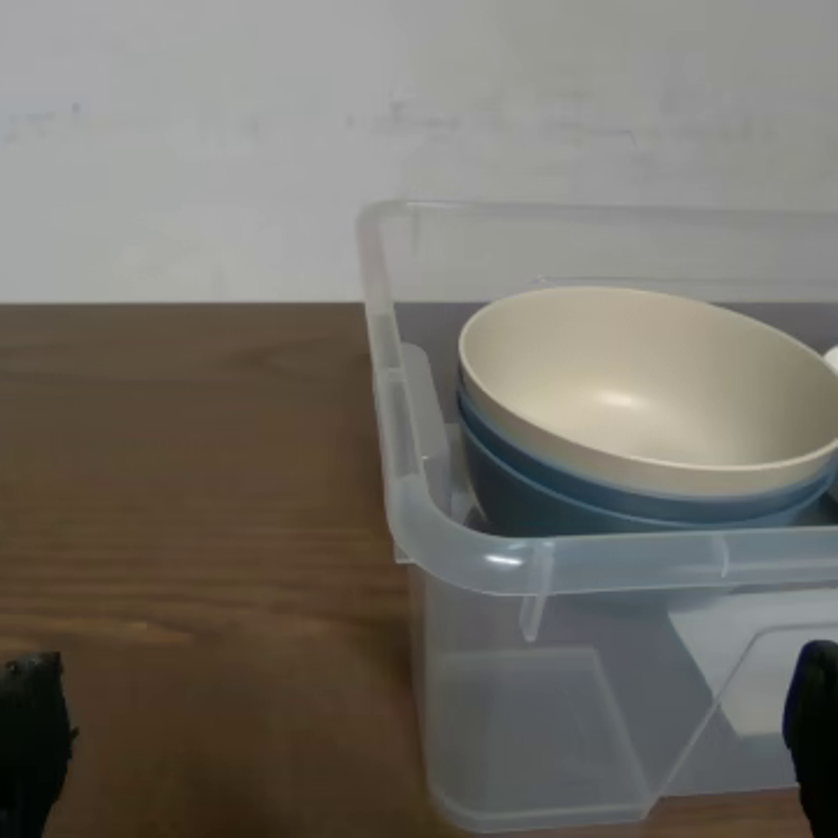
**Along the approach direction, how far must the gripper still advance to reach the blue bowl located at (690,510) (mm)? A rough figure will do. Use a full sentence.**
For the fingertips to be even with the blue bowl located at (690,510), the arm must advance 158 millimetres.

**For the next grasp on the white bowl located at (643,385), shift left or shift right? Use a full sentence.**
Relative to my fingers, the white bowl located at (643,385) is on my right.

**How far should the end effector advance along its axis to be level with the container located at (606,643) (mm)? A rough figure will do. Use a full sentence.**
The along-axis distance from the fingertips to the container located at (606,643) works out to 78 millimetres.

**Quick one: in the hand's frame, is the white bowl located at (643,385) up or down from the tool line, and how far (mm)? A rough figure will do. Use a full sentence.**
The TCP, moving up or down in the end effector's frame to center on the white bowl located at (643,385), needs to go 85 millimetres down.

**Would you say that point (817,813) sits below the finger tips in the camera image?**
Yes.

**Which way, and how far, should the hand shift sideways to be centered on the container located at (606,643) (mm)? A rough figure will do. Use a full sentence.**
To line the gripper up with the container located at (606,643), it needs to move 51 millimetres to the right.

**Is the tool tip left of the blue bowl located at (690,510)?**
yes

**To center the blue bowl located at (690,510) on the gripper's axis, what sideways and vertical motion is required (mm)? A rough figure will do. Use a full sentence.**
To center the blue bowl located at (690,510) on the tool axis, the gripper moves 100 millimetres to the right and 76 millimetres down.

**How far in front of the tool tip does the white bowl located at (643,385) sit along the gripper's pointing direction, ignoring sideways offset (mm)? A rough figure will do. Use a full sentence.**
Moving straight along its axis, the tool tip reaches the level of the white bowl located at (643,385) after 291 millimetres.

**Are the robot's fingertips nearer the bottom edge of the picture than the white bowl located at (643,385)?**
Yes.

